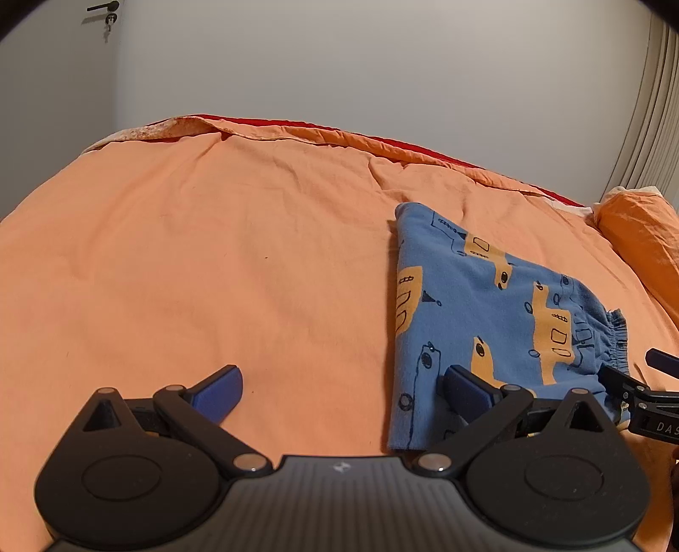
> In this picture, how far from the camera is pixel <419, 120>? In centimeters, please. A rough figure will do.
around 132 centimeters
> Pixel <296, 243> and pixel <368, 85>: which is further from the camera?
pixel <368, 85>
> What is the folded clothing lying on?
The bed
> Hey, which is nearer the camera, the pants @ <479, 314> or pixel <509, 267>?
the pants @ <479, 314>
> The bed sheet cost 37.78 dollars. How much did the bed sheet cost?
37.78 dollars
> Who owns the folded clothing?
I can't tell from the photo who owns it.
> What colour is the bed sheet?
Light orange
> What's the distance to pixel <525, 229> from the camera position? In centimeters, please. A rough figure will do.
around 39 centimeters
